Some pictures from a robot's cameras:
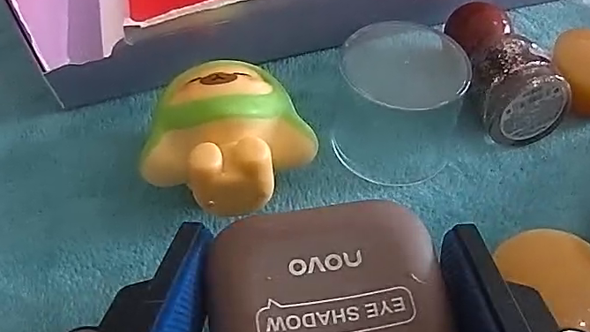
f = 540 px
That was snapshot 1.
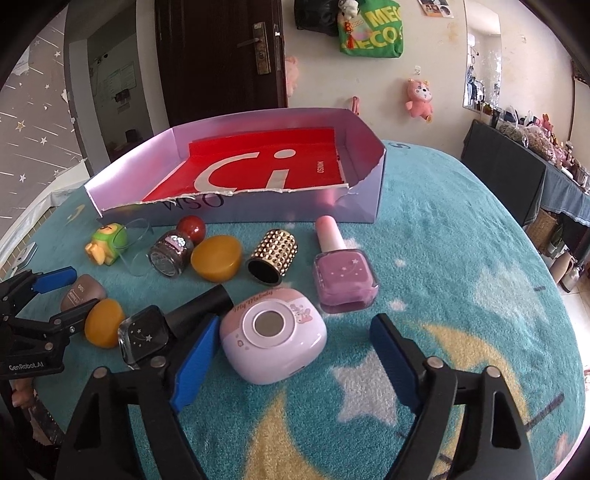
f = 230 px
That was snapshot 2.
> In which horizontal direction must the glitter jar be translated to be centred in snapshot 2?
Right.
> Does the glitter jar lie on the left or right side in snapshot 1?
Right.
